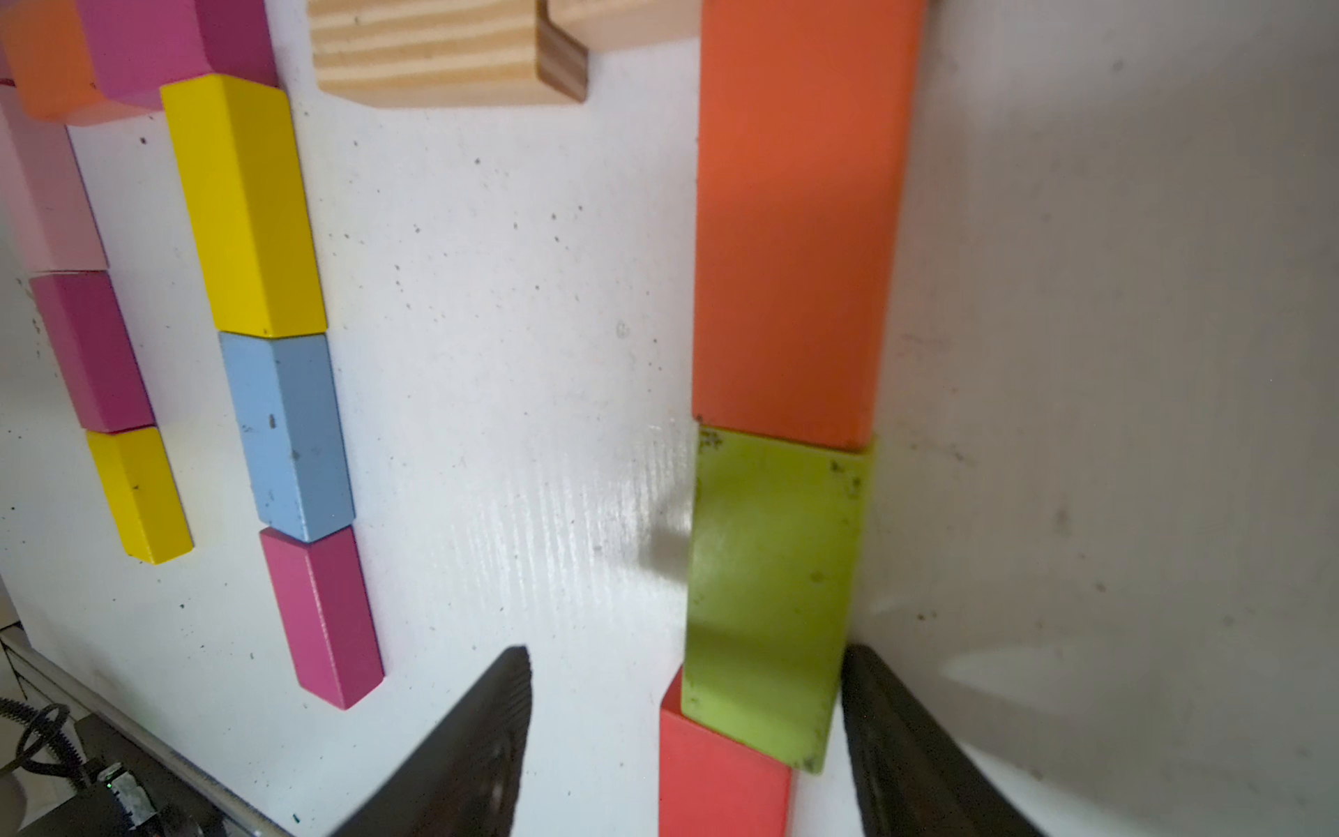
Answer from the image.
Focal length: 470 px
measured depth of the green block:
3.3in
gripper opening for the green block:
1.2in
